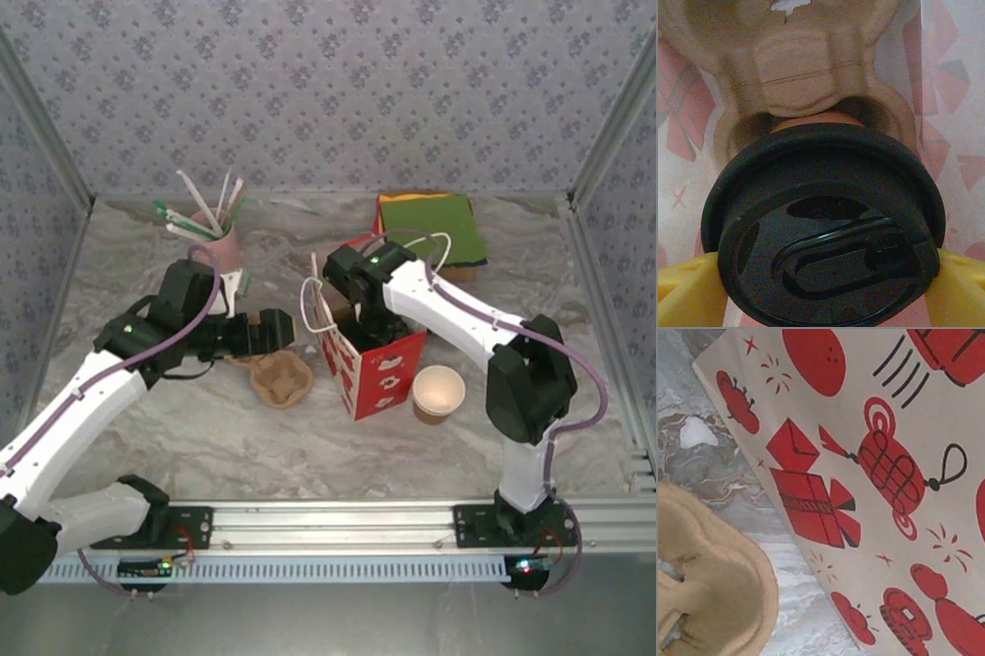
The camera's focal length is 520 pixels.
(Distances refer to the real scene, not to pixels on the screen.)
Operator: Judging from the image, how far is pixel column 790, row 334 from pixel column 814, row 350?
Robot: Approximately 1.4 cm.
Operator: Judging from the image, how far is pixel column 915, row 367 from pixel column 924, row 507?
Robot: Approximately 5.9 cm.
Operator: Judging from the image, how far is pixel column 688, row 603 from pixel column 743, row 414?
Robot: Approximately 10.5 cm.
Operator: Okay, pixel column 888, row 552 versus pixel column 743, row 414: which one's closer to the camera?
Robot: Pixel column 888, row 552.
Operator: Would you say pixel column 688, row 603 is behind pixel column 924, row 507, depth-wise, from the camera's view? Return a boolean.
Robot: true
Operator: How far from the camera would you say pixel column 814, row 350 is?
Robot: It's about 21.3 cm away.
